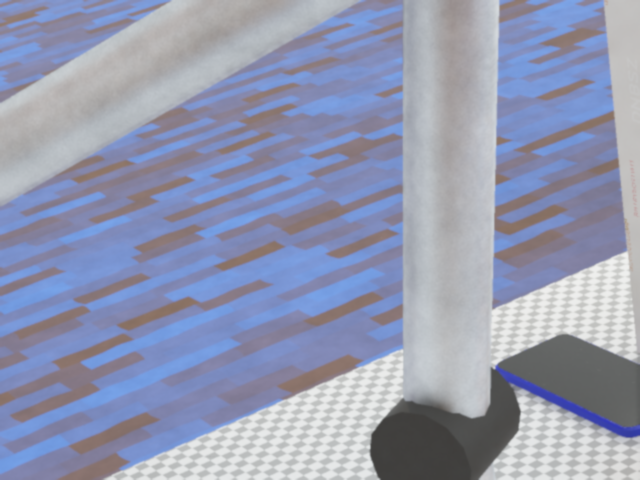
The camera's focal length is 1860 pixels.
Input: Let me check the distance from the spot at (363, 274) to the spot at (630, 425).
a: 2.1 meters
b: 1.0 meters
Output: a
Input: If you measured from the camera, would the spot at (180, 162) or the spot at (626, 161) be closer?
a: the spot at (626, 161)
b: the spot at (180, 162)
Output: a
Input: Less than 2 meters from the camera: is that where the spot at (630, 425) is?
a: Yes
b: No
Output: a
